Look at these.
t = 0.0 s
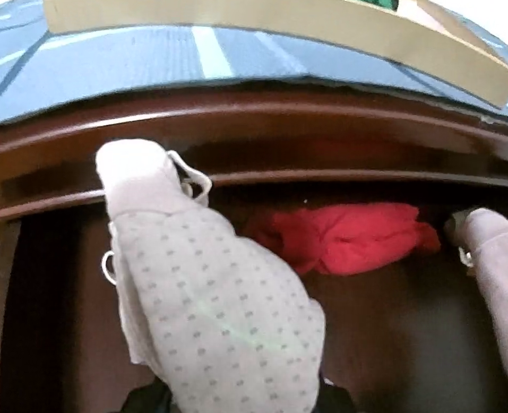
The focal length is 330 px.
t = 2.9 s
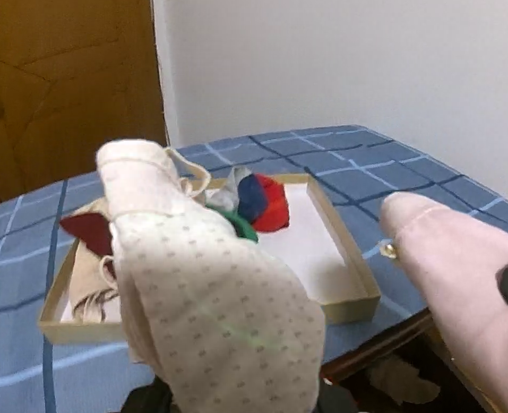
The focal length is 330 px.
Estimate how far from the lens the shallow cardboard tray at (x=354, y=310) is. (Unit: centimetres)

25.5 centimetres

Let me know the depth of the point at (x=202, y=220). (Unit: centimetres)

9.1 centimetres

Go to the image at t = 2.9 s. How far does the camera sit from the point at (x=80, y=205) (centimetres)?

48.4 centimetres

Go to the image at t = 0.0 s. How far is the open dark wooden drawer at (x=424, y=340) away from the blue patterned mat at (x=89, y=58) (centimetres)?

27.8 centimetres

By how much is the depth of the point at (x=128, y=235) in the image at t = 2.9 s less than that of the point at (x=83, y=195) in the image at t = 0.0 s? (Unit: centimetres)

6.3 centimetres

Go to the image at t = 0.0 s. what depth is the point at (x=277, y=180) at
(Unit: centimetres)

16.6 centimetres

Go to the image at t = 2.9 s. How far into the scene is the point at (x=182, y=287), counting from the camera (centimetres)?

7.7 centimetres

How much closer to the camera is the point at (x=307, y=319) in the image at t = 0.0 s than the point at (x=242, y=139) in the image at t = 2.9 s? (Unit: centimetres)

64.2 centimetres

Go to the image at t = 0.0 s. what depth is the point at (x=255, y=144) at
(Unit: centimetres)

14.3 centimetres

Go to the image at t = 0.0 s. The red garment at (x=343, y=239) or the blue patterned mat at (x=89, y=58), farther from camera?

The red garment

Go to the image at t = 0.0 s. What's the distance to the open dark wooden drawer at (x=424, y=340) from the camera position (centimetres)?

20.7 centimetres

